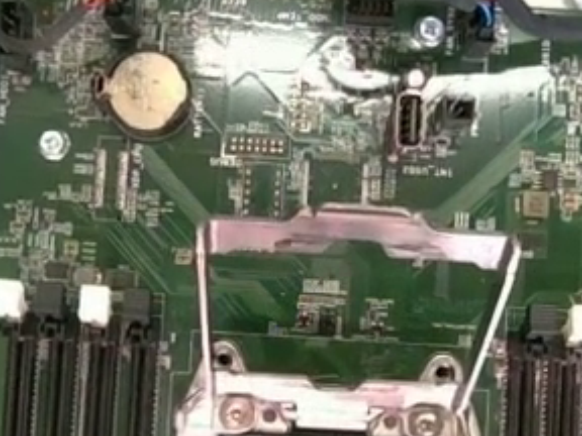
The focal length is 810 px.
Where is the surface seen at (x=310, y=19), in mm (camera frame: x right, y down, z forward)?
(5, -51, 211)

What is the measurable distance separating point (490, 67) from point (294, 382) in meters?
0.095

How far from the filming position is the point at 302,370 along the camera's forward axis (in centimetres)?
20.0

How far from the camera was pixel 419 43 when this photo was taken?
0.210m

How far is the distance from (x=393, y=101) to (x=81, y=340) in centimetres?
9.6

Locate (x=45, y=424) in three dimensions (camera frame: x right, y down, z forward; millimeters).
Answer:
(-60, 51, 194)

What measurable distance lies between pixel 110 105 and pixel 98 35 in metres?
0.021

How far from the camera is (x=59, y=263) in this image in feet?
0.661

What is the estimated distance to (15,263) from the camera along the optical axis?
0.202 meters

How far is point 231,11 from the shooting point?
21.1 centimetres

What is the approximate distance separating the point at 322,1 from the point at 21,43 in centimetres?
7.6

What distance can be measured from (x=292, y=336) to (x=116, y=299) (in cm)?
4.5

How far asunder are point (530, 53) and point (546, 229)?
0.046 m

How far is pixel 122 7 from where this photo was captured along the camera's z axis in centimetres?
19.8

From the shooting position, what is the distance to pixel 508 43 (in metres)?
0.211

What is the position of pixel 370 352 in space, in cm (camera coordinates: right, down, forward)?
(2.0, 3.4, 20.1)

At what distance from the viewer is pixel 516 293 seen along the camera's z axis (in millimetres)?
203

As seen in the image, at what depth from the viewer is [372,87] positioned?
0.209 metres
